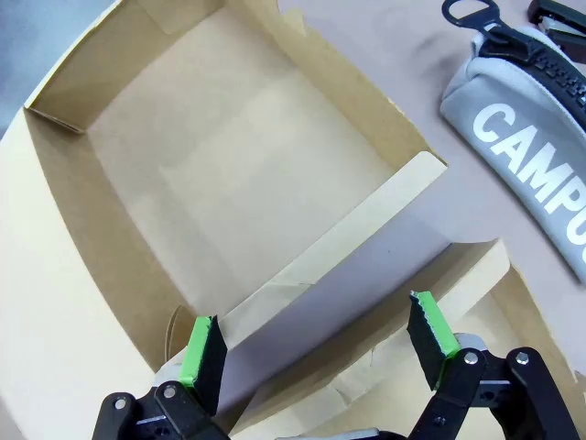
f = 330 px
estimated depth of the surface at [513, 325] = 20.9 centimeters.
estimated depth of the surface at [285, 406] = 15.0 centimeters.
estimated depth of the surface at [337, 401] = 14.3 centimeters.
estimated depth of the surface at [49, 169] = 18.6 centimeters.
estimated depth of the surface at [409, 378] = 22.4 centimeters.
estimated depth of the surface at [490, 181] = 22.6 centimeters.
